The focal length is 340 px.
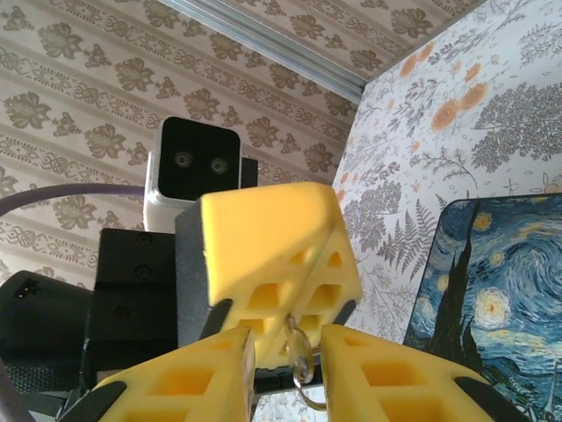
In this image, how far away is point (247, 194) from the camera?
0.320ft

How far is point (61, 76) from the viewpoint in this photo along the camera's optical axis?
2.042 ft

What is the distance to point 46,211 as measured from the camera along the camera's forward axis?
613 mm

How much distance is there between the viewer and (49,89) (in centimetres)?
61.6

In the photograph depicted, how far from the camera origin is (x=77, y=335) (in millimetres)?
173

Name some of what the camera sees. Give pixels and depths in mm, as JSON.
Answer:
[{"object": "key", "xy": [299, 356], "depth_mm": 93}, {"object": "tin", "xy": [496, 281], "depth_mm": 192}]

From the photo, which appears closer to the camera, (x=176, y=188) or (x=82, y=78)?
(x=176, y=188)

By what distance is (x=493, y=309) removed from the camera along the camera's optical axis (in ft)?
0.62

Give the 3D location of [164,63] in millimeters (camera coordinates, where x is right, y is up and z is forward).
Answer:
(-236, 291, 674)

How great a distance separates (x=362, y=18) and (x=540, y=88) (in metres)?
0.38

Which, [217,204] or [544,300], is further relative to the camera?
[544,300]

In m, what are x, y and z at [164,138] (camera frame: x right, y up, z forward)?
(-0.057, 0.035, 0.165)

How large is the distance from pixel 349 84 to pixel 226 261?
751 millimetres

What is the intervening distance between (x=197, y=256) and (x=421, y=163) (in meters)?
0.39

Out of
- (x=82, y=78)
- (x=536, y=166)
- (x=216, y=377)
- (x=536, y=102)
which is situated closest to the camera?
(x=216, y=377)

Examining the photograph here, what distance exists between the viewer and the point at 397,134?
1.672ft

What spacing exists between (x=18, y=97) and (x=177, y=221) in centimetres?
67.3

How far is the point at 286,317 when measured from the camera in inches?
3.96
